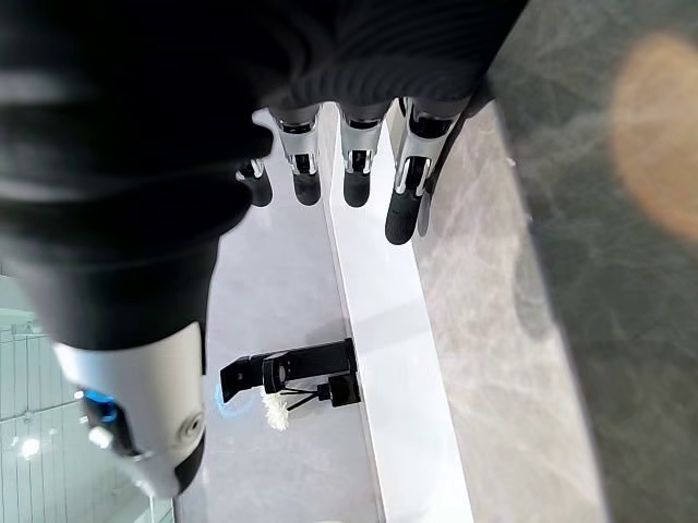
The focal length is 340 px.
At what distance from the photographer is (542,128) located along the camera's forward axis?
3.59 inches

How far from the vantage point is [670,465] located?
8.0cm

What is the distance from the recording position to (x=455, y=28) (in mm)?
63

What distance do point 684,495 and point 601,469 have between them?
0.070ft

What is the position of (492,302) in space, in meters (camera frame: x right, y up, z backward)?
(0.052, -0.007, -0.110)

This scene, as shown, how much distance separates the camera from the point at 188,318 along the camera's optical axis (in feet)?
0.201

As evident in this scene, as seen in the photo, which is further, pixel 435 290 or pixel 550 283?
pixel 435 290

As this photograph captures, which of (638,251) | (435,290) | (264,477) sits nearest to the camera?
(638,251)

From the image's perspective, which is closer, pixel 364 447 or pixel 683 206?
pixel 683 206

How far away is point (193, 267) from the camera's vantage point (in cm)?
5.6

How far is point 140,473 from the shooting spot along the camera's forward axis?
0.238 ft

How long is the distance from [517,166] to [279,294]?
47.9 cm

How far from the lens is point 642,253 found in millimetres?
86

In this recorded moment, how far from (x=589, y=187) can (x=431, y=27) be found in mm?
60

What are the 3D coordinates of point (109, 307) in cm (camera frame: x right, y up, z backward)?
(-3.2, -0.4, -5.0)

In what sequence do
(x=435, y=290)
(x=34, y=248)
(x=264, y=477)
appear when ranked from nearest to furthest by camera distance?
1. (x=34, y=248)
2. (x=435, y=290)
3. (x=264, y=477)

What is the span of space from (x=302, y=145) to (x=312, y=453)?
486 millimetres

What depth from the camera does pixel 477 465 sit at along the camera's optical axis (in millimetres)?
139

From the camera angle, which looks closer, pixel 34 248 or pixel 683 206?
pixel 34 248

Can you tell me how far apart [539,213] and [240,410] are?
1.683 feet

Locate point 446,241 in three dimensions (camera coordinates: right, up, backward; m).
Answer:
(0.045, 0.015, -0.134)

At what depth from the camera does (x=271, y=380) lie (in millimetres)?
430
